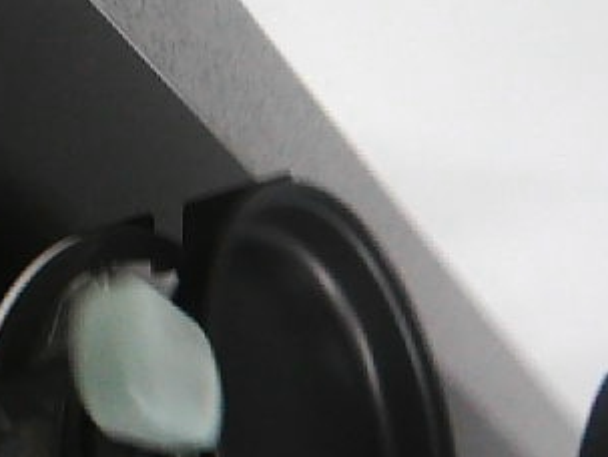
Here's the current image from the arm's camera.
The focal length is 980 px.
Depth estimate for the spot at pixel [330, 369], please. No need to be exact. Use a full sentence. Looking through the camera, the spot at pixel [330, 369] is about 36 cm away.
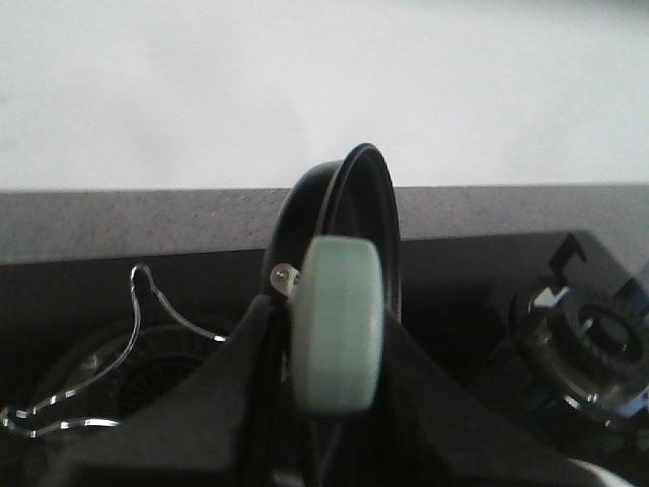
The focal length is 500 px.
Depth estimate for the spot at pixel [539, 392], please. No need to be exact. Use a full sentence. Looking through the camera, the spot at pixel [539, 392] is about 47 cm away.
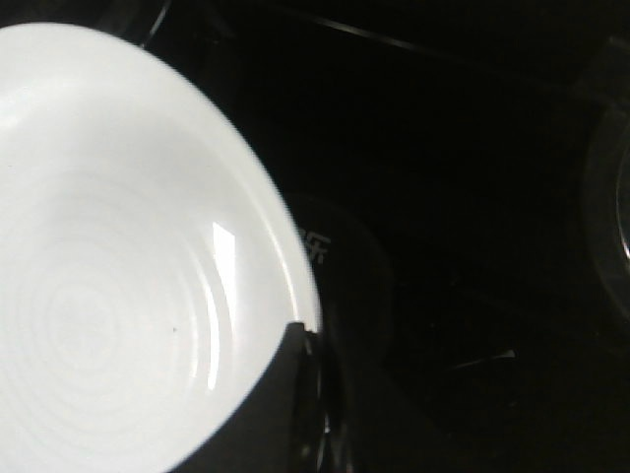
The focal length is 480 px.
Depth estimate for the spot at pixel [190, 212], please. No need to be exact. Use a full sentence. Looking through the camera, the spot at pixel [190, 212] is about 13 cm away.
